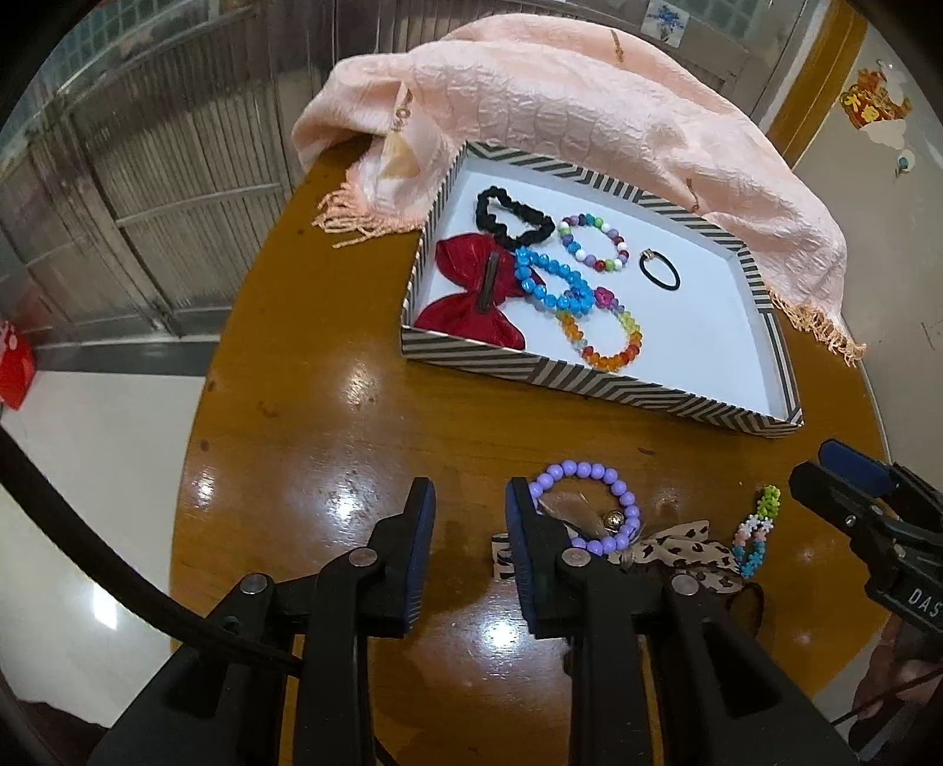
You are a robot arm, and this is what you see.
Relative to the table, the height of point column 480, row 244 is 19mm.
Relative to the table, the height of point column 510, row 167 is 22mm.
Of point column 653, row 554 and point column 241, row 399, point column 653, row 554 is higher.
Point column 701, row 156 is 82mm above the table.
